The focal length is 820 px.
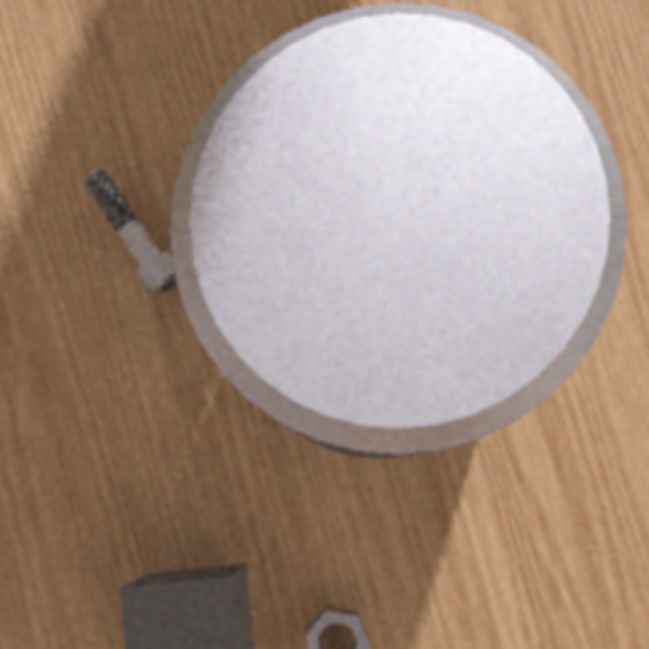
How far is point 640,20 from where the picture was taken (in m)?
0.255

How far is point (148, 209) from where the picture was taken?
0.821ft

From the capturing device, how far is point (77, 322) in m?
0.245

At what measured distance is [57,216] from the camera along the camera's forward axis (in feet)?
0.823

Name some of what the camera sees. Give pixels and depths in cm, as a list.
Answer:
- bolt (133, 236): 23.8 cm
- can (397, 228): 13.3 cm
- block (187, 633): 20.0 cm

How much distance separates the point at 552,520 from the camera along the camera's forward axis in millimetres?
230

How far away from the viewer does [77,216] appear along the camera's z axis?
9.86 inches
